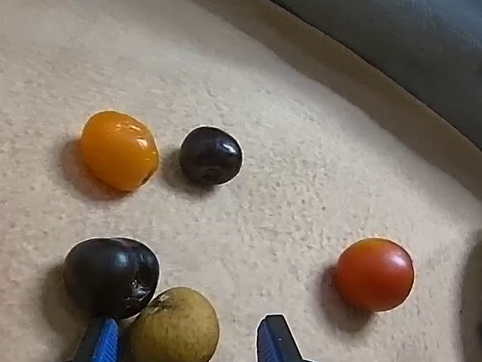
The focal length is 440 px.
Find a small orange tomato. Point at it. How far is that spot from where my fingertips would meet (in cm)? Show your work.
Where the fingertips would meet: at (188, 327), depth ≈ 13.1 cm
Small orange tomato: at (119, 149), depth ≈ 13.9 cm
Ahead = object depth - fingertip depth = 13.9 - 13.1 = 0.8 cm
Right of the fingertips ≈ -2.2 cm
Down from the fingertips ≈ -5.5 cm
Distance = √(ahead² + right² + down²) = √(0.8² + (-2.2)² + (-5.5)²) = 6.0 cm
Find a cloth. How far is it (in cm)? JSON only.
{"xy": [8, 10], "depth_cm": 16.8}
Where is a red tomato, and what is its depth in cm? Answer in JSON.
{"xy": [374, 276], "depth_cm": 15.8}
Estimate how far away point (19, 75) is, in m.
0.154
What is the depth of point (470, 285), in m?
0.223
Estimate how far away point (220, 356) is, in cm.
13.7
